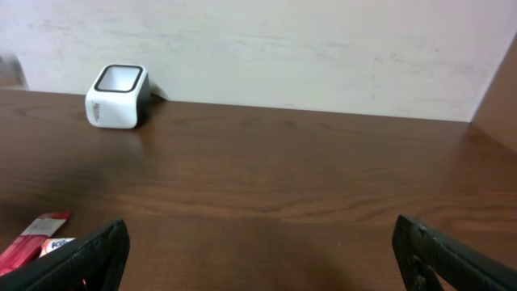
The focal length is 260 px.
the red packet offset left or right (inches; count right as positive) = -8.8
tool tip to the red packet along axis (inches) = 4.3
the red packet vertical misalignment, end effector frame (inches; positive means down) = 4.9
